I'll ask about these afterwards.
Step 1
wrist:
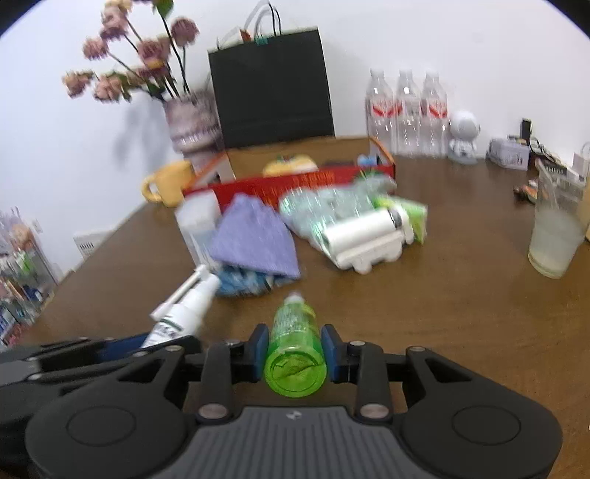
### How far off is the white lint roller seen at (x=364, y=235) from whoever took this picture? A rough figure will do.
Approximately 262 millimeters.

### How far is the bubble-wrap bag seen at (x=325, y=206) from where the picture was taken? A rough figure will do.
Roughly 326 millimeters.

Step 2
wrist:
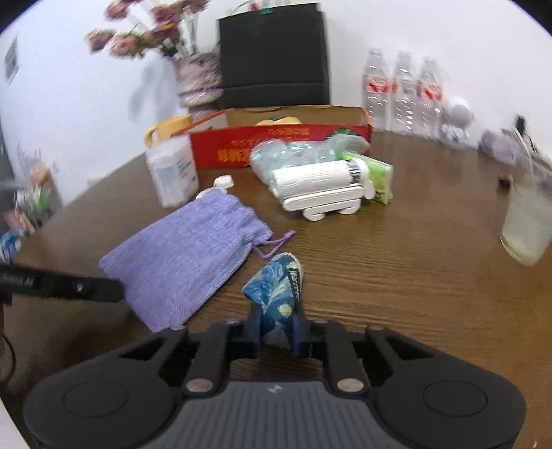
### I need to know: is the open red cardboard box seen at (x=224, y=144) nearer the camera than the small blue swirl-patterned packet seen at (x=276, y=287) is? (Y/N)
N

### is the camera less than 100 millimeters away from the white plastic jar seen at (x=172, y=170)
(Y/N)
N

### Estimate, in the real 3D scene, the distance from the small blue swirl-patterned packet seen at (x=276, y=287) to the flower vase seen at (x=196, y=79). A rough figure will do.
Estimated: 635 millimeters.

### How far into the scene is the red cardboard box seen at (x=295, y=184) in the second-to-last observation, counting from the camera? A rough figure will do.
It's about 375 millimeters away.

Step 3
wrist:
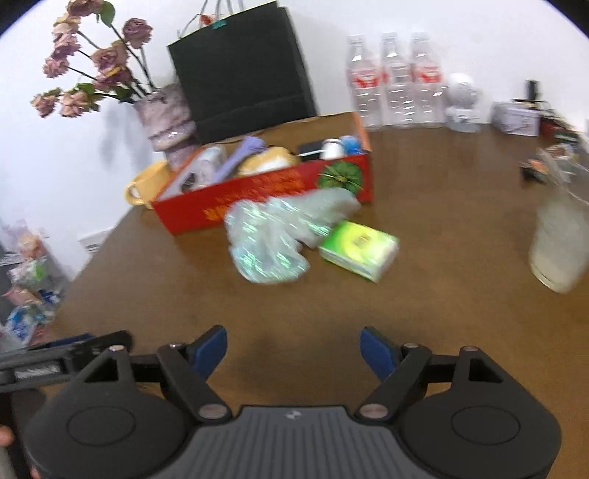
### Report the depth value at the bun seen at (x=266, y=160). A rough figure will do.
Roughly 396 millimeters.

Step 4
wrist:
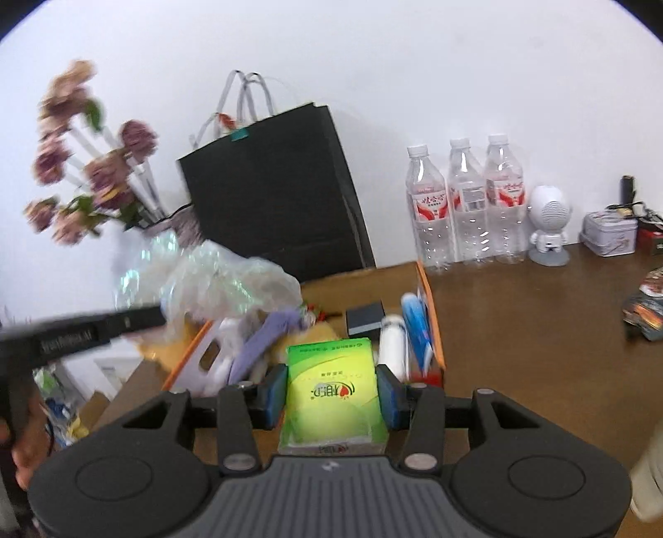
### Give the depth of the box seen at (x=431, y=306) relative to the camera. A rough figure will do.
About 327 millimeters.

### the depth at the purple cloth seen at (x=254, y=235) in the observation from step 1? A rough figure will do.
It's 305 millimeters away.

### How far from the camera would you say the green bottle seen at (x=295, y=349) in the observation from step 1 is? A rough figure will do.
That's 108 millimeters.

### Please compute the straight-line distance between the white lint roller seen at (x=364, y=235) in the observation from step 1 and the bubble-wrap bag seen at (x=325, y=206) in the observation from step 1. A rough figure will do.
roughly 84 millimeters

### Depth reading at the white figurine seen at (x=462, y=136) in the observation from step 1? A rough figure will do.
Its depth is about 520 millimeters.

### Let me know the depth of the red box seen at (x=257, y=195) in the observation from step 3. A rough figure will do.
348 millimeters or so.

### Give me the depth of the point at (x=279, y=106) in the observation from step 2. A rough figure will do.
It's about 529 millimeters away.

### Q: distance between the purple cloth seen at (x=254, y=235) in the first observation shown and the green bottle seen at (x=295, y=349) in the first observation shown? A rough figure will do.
approx 213 millimeters

